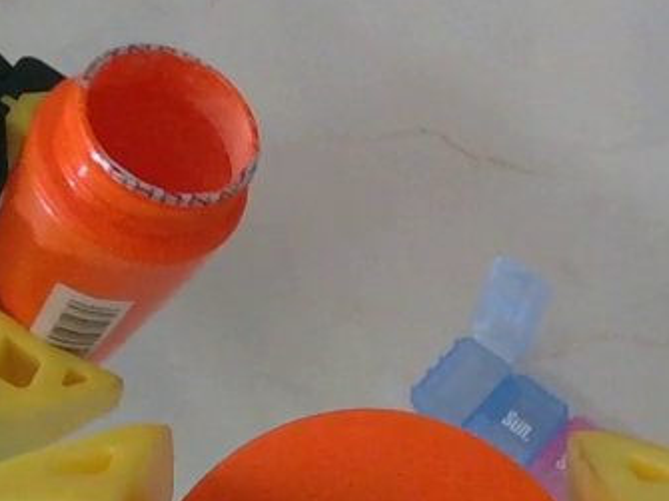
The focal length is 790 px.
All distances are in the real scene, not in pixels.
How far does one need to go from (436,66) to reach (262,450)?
0.419 meters

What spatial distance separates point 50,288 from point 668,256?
11.28 inches

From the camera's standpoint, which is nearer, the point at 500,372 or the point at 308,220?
the point at 500,372

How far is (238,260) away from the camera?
42.2 centimetres

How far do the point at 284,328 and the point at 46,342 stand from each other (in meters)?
0.197

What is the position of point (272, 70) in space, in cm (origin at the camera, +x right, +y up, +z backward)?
(-4.0, 11.8, -50.9)

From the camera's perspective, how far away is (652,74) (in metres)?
0.433

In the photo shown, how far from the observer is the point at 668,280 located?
358 millimetres

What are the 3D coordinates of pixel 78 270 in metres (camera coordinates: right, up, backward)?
(-0.056, -0.004, -0.175)

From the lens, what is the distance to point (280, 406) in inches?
14.41

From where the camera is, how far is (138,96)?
17.3 centimetres

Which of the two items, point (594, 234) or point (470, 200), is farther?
point (470, 200)

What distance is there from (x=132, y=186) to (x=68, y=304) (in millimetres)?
44

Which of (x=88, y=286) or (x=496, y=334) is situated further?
(x=496, y=334)

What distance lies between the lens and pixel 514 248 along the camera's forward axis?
1.271ft

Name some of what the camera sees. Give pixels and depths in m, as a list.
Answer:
- bottle (128,206): 0.161 m

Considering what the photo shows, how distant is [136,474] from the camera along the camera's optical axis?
3.18 inches

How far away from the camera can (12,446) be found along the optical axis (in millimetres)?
201
